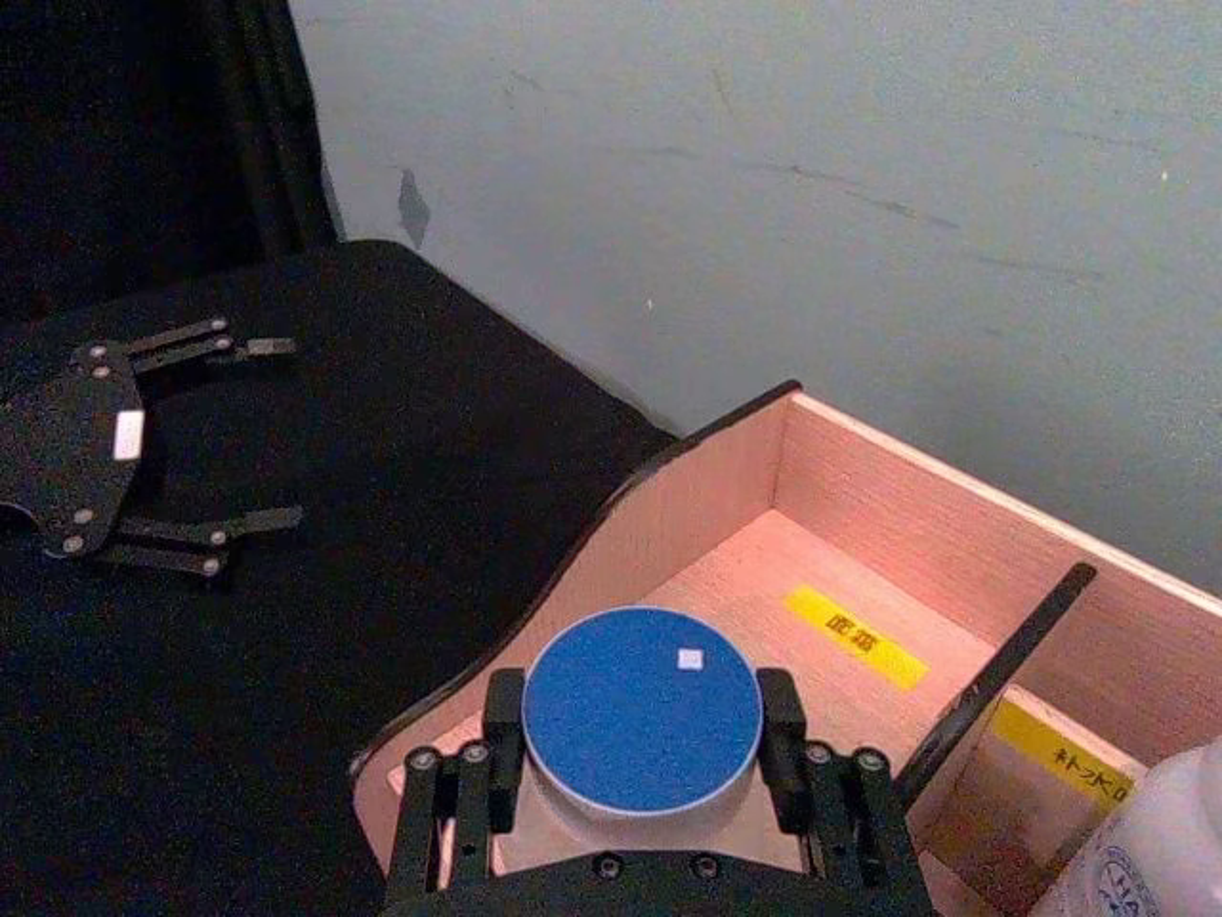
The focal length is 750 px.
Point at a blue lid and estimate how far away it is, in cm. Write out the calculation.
Position in the image: (644, 713)
Edge pixels: (522, 711), (762, 711)
Apparent size = 762 - 522 = 240 px
Physical size ≈ 4.6 cm
Distance from the camera = focal length × physical size / apparent size = 750 × 4.6 / 240 = 14.4 cm
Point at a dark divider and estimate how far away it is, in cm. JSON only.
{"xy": [1028, 639], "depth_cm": 18.7}
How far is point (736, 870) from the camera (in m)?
0.102
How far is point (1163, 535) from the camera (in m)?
0.267
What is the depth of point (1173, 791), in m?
0.127
